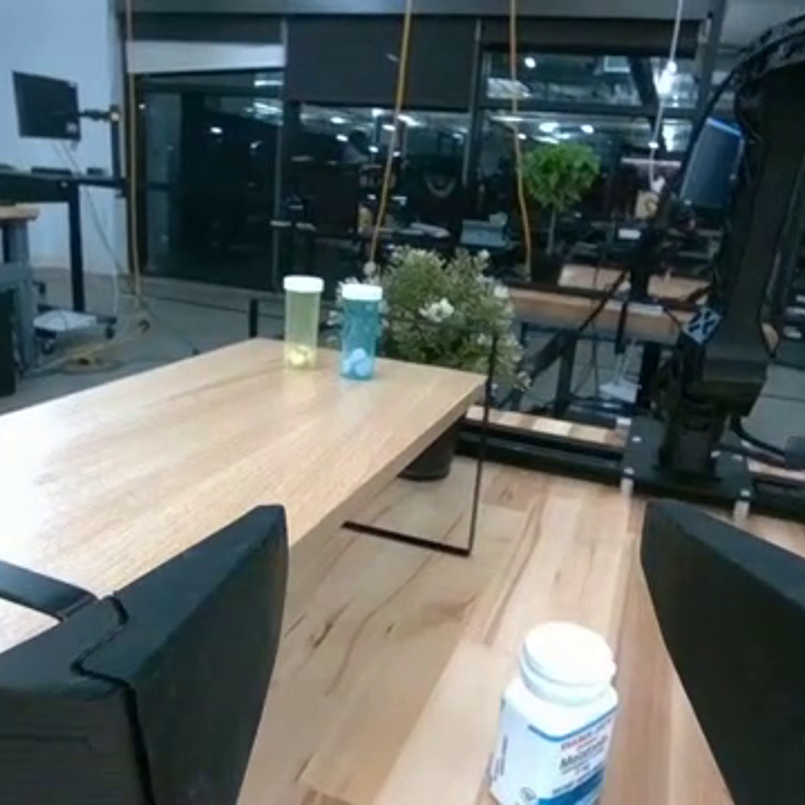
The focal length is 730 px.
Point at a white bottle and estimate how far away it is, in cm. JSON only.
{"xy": [562, 701], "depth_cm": 31.3}
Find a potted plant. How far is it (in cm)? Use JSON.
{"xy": [562, 166], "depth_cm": 241.3}
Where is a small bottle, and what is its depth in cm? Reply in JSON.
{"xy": [358, 294], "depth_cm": 48.1}
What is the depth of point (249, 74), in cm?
423.5
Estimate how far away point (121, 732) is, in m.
0.06
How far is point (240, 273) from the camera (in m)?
4.51
